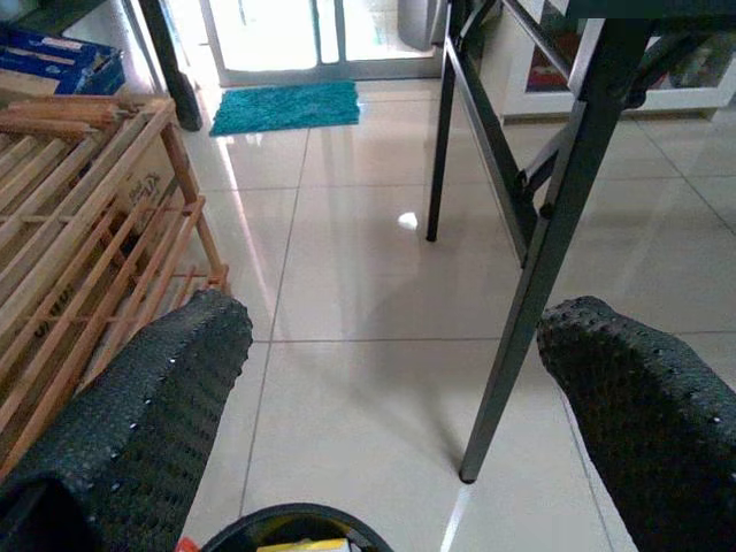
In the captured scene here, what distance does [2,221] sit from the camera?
56.0 cm

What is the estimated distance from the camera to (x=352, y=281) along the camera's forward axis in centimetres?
106.4

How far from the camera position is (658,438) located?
6.9 centimetres

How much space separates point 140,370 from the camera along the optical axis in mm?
68

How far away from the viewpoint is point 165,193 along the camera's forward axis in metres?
1.01

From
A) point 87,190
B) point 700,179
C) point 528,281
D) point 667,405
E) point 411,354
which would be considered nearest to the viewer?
point 667,405

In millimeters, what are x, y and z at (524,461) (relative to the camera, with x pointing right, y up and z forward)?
(260, -312, 756)

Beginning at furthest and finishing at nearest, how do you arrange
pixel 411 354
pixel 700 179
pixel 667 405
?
pixel 700 179
pixel 411 354
pixel 667 405

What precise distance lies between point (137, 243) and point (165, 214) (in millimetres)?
76

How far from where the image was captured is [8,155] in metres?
0.64

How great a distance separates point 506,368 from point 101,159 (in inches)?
23.61

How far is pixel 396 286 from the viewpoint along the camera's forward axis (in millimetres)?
1043

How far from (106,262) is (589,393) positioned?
2.636 feet

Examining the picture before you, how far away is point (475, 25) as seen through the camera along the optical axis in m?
0.79

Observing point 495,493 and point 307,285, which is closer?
point 495,493

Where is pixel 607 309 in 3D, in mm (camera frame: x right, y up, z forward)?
(50, -8, 95)

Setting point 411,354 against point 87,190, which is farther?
point 411,354

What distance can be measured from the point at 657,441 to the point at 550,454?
0.79m

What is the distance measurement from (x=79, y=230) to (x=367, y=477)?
22.07 inches

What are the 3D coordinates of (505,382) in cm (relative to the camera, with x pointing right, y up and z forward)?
(17.0, -13.5, 56.3)

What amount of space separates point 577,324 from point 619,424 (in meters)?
0.02

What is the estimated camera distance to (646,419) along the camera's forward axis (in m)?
0.07

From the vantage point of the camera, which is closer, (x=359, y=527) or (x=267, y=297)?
(x=359, y=527)
